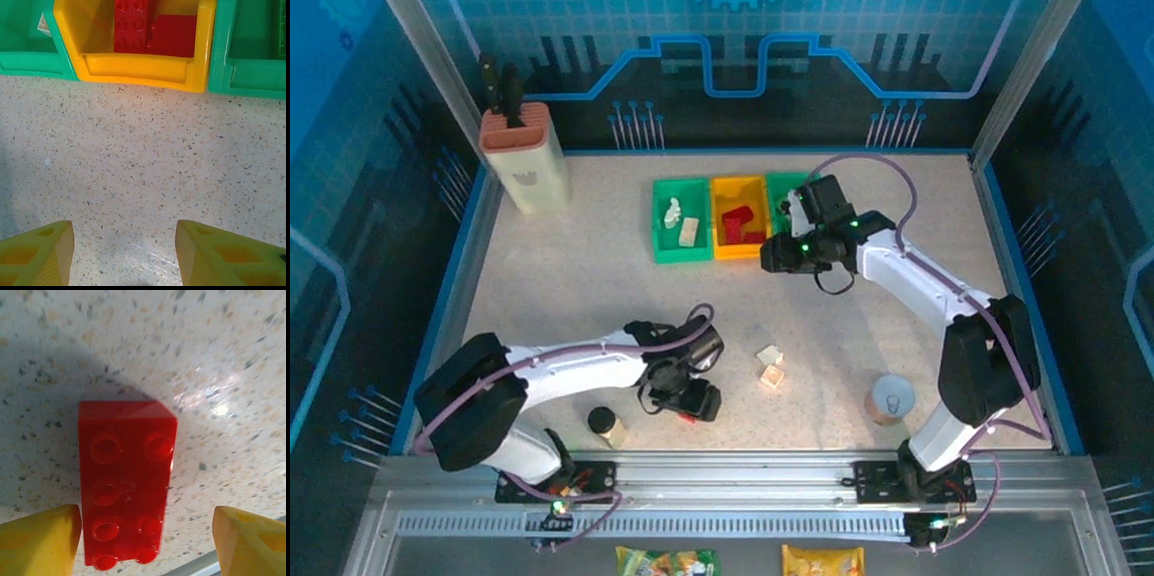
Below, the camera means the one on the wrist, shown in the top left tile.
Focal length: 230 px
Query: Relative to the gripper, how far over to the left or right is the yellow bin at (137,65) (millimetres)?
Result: 12 right
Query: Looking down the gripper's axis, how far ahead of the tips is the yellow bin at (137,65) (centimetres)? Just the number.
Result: 13
